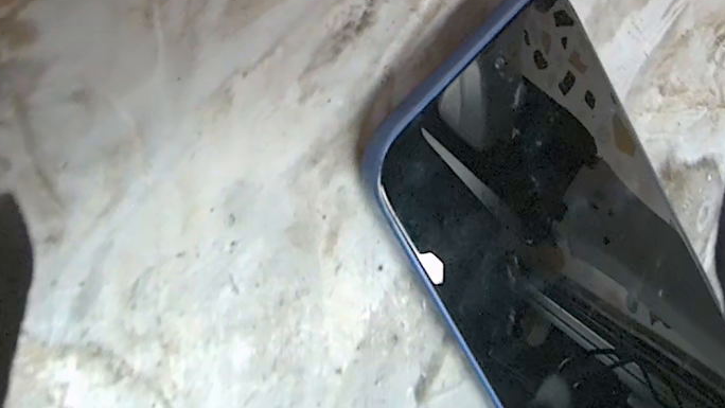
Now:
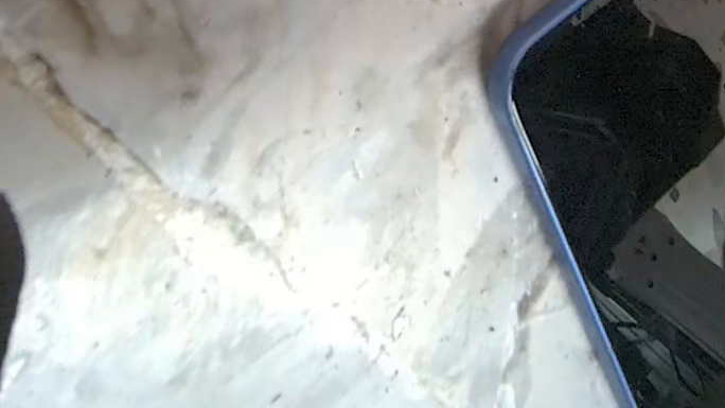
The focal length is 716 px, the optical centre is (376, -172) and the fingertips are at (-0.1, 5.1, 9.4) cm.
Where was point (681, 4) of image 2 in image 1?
[549, 66]
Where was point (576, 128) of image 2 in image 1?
[451, 206]
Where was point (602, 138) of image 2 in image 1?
[480, 210]
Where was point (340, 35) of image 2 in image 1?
[207, 152]
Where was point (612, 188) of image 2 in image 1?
[494, 258]
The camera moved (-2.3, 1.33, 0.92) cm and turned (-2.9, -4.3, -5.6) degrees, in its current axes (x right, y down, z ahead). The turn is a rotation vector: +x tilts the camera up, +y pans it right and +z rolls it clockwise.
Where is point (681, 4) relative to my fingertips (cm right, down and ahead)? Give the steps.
Same point in image 1: (549, 66)
Lens distortion: small
Without the rotation = (549, 66) rotated by (2.9, 4.3, 5.6) degrees = (581, 49)
Disparity in x = 581 − 681 = -100 px
Pixels from centre = 581 − 376 = 205 px
Depth = (focal length × move right − pixels from centre × move ahead) ÷ disparity = (716 × (-2.3) − 205 × 0.92) ÷ (-100) = (-1646.8 − 188.6) ÷ (-100) = -1835.4 ÷ (-100) = 18.4 cm
Right of the camera ≈ 7.8 cm
Down from the camera ≈ 4.2 cm
Offset = (right, down, depth) − fingertips = (7.8, 4.2, 18.4) − (-0.1, 5.1, 9.4) = (7.9, -0.9, 9.0) cm
Would the fingertips close on that exact spot? no
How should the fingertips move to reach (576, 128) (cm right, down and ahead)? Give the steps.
Same point in image 1: (451, 206)
Lens distortion: small
Without the rotation = (451, 206) rotated by (2.9, 4.3, 5.6) degrees = (468, 172)
Disparity in x = 468 − 576 = -108 px
Pixels from centre = 468 − 376 = 92 px
Depth = (focal length × move right − pixels from centre × move ahead) ÷ disparity = (716 × (-2.3) − 92 × 0.92) ÷ (-108) = (-1646.8 − 84.64) ÷ (-108) = -1731.44 ÷ (-108) = 16.0 cm
Right of the camera ≈ 4.5 cm
Down from the camera ≈ 6.2 cm
Offset = (right, down, depth) − fingertips = (4.5, 6.2, 16.0) − (-0.1, 5.1, 9.4) = (4.6, 1.1, 6.6) cm
Would the fingertips close on that exact spot? no
